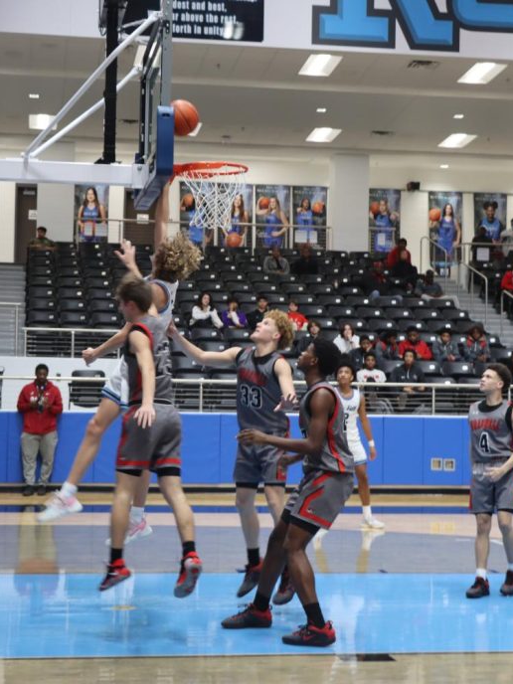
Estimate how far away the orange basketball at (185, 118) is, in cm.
828.1
